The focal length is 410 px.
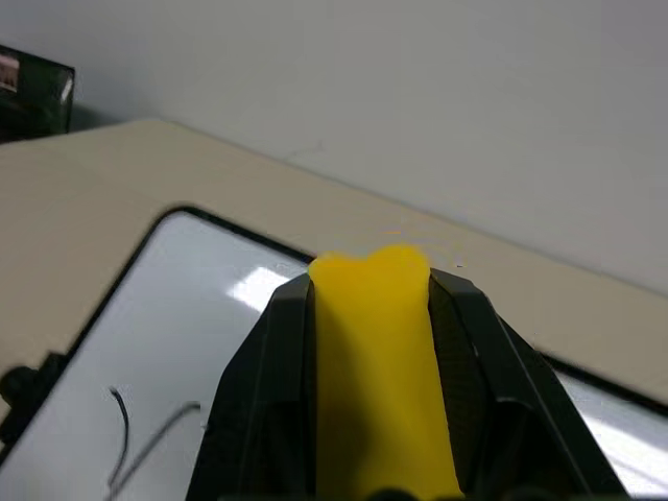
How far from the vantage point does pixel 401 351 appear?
0.090m

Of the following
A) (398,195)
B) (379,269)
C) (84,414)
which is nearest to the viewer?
(379,269)

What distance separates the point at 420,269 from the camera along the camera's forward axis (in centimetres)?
9.9

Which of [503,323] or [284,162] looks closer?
[503,323]

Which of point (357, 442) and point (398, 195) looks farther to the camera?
point (398, 195)

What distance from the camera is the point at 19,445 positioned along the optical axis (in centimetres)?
14.9

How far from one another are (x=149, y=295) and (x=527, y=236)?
0.428 metres

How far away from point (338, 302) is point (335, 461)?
0.033m

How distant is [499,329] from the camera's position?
2.82 inches

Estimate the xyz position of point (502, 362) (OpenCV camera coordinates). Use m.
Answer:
(0.028, 0.018, 0.066)

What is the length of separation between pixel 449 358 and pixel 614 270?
44.6 centimetres

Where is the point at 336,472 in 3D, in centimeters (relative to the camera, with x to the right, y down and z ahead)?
(0.1, 4.4, 8.2)

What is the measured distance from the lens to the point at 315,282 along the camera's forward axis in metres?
0.097

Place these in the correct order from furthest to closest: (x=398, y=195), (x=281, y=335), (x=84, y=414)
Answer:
(x=398, y=195), (x=84, y=414), (x=281, y=335)

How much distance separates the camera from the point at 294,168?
1.911 feet

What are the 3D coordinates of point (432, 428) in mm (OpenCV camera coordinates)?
(21, 36, 83)

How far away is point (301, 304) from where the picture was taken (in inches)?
3.17

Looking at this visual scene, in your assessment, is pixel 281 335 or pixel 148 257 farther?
pixel 148 257

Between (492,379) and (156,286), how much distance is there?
135 mm

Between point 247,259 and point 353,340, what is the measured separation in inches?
2.92

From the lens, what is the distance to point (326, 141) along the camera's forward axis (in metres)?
0.551

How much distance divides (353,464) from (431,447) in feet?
0.053

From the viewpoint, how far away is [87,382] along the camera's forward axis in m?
0.153
